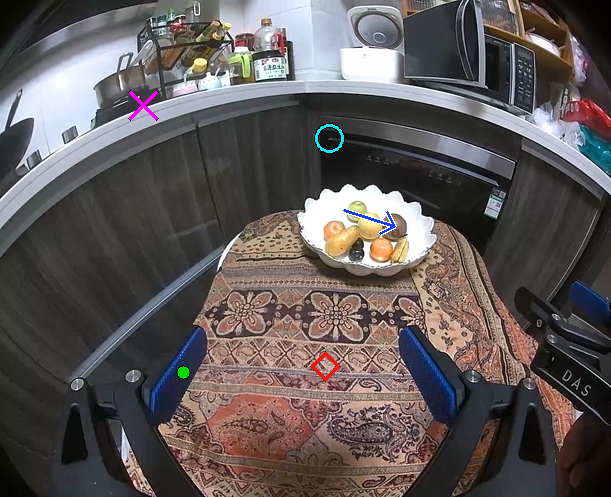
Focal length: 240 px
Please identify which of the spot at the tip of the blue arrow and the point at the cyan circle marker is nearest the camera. The spot at the tip of the blue arrow.
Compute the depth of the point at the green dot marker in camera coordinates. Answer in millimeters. 80 millimetres.
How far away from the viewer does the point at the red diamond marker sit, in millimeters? 304 millimetres.
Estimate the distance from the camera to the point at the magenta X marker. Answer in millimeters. 438 millimetres.
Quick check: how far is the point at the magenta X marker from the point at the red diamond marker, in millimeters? 761 millimetres.
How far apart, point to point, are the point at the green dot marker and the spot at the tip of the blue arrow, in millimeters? 468 millimetres.
